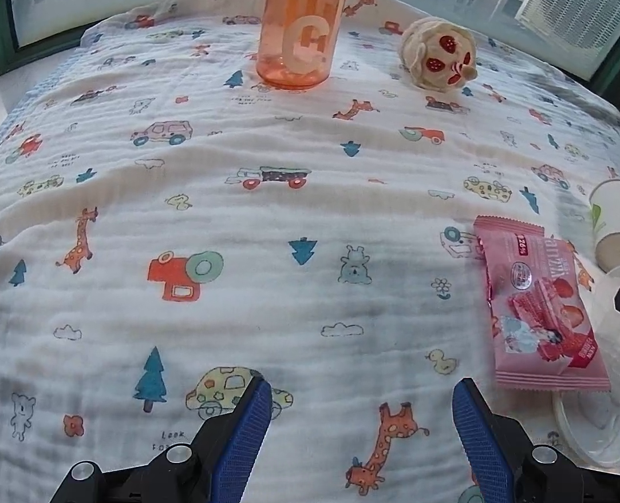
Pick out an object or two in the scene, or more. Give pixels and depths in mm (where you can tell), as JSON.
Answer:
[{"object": "round plush toy", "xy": [438, 54], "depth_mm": 314}, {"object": "orange water bottle", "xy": [303, 11]}]

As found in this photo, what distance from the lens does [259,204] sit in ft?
0.74

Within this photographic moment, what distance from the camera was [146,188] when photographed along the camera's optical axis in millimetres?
224

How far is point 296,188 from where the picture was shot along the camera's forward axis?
23.7cm

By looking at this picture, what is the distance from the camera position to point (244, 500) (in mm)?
126

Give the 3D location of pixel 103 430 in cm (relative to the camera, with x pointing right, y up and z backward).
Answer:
(-10.6, -8.2, -13.6)

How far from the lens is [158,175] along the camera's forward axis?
231mm

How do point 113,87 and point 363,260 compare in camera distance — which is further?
point 113,87

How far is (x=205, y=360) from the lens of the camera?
0.16 meters

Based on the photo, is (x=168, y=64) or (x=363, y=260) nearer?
(x=363, y=260)

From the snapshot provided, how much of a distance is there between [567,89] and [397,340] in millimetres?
632

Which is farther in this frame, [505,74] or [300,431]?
[505,74]

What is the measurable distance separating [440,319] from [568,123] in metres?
0.46

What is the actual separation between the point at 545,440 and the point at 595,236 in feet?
0.66

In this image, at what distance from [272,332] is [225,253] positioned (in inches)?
2.21

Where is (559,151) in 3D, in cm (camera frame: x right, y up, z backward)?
(29.9, 13.6, -34.5)

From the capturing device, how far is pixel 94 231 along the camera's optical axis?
20.2cm

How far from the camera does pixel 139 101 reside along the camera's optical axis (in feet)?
0.94
